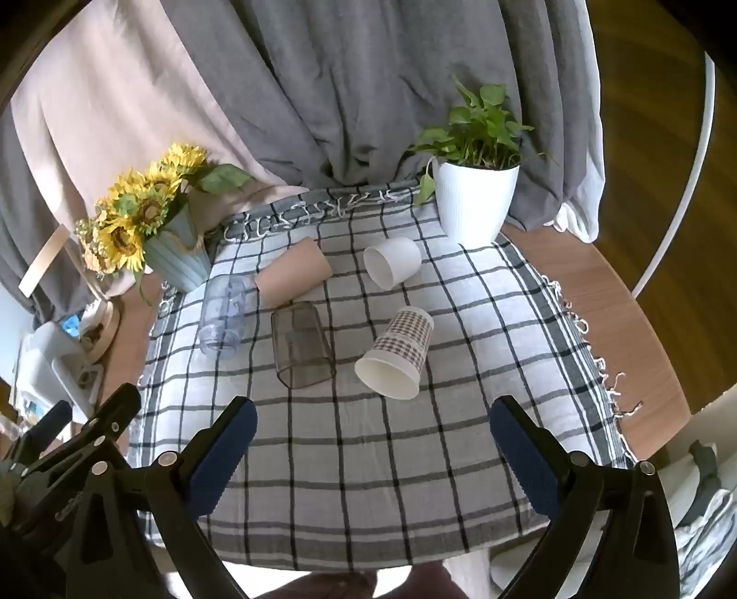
> Once the image is turned upside down by a half-turn rotation, is the pale pink plastic cup seen at column 295, row 272 on the left or right of the green leafy plant seen at column 475, row 203?
right
> To widen the gap between the green leafy plant seen at column 475, row 203 and the pale pink plastic cup seen at column 295, row 272 by moving only the pale pink plastic cup seen at column 295, row 272, should it be shoved left or right in the image?
left
